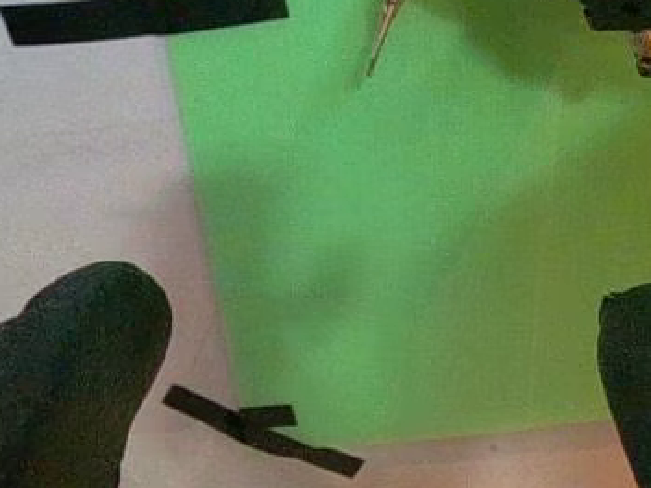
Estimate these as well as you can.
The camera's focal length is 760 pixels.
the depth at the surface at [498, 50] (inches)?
Maybe 12.5 in.
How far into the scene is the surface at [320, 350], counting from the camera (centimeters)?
It's about 39.2 cm away.
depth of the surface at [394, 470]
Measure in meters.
The camera is 0.438 m from the surface at [394, 470].
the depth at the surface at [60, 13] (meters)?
Roughly 0.303 m.
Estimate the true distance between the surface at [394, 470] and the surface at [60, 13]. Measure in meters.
Best guess: 0.300 m.
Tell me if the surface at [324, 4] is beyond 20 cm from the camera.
yes
